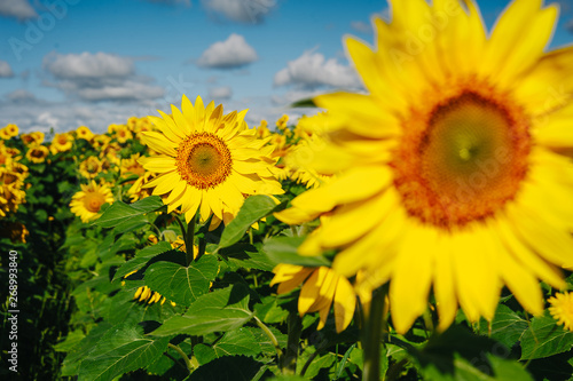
I'd like the distance from the camera to the sunflower at pixel (207, 161). Measure in inches.
Answer: 32.3 inches
What's the sunflower at pixel (207, 161)'s width (inches)?
Answer: 7.9 inches
How much is the width of the sunflower center disc at pixel (462, 159) (inches)?
Answer: 3.9 inches
If you stretched a string from the sunflower center disc at pixel (462, 159) straight to the sunflower at pixel (207, 161), how long would it be (inches)?
Answer: 18.0 inches
how far away is the sunflower center disc at pixel (462, 159) from the camera in this shot
Measure in inches.
Answer: 16.6 inches
